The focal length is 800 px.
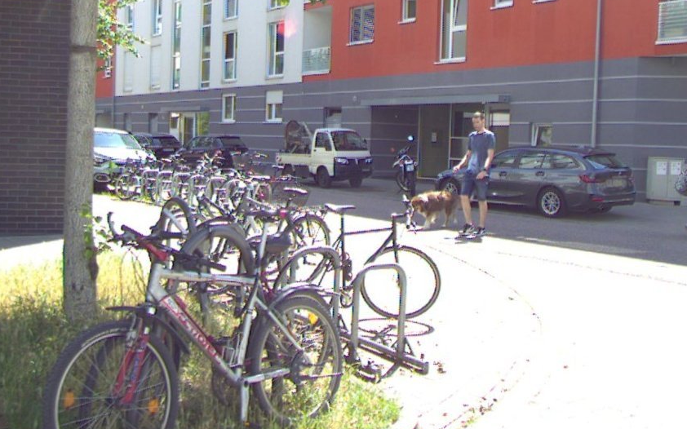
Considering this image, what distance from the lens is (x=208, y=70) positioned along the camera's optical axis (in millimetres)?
38444

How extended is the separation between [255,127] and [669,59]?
730 inches

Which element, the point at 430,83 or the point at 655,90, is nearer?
the point at 655,90

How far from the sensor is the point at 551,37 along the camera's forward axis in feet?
75.2

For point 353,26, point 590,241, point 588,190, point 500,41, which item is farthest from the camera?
point 353,26

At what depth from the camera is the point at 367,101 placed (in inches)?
1152

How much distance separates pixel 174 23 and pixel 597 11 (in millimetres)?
26358

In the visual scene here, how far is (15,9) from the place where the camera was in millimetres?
9909

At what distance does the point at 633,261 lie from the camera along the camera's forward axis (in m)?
10.3

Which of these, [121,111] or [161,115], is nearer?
[161,115]

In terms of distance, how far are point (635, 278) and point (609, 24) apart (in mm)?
14023

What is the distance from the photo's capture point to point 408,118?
100.0 feet

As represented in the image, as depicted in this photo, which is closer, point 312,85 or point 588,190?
point 588,190

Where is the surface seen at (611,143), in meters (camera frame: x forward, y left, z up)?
(21.68, -6.84, 1.78)

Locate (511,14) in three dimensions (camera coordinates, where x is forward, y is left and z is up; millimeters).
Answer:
(23920, -4855, 5657)

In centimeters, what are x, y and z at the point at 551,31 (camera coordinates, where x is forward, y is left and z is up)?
(2286, -570, 490)

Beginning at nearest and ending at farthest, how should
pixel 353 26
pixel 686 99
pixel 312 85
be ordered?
pixel 686 99 → pixel 353 26 → pixel 312 85

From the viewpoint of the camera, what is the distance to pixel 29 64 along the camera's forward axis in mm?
10017

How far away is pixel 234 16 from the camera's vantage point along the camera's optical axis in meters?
36.3

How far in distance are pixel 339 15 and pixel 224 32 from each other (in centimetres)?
912

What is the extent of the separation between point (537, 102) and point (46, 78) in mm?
16269

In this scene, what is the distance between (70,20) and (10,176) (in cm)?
588

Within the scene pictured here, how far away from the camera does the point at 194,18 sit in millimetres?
39428
